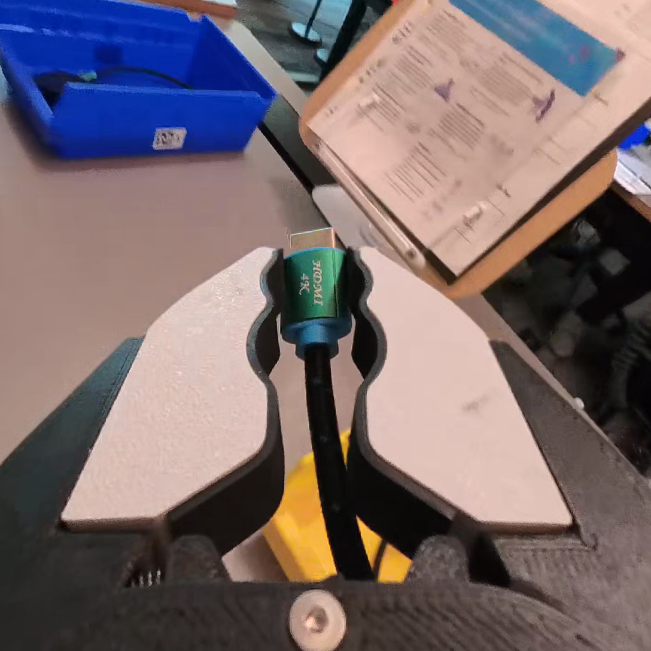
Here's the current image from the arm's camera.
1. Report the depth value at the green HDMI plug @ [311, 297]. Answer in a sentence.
Measured from the camera, the green HDMI plug @ [311, 297] is 13.0 centimetres away.
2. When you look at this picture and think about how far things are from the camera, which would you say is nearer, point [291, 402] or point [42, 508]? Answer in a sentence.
Between point [291, 402] and point [42, 508], the lens is nearest to point [42, 508].
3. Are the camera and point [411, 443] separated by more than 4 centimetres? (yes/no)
Yes
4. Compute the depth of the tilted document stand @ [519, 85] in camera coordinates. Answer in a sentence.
Measured from the camera, the tilted document stand @ [519, 85] is 50.5 centimetres away.
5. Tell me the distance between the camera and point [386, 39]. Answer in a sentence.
The picture puts point [386, 39] at a depth of 57.3 centimetres.
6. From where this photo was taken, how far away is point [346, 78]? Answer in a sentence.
Relative to the camera, point [346, 78] sits at a depth of 59.5 centimetres.
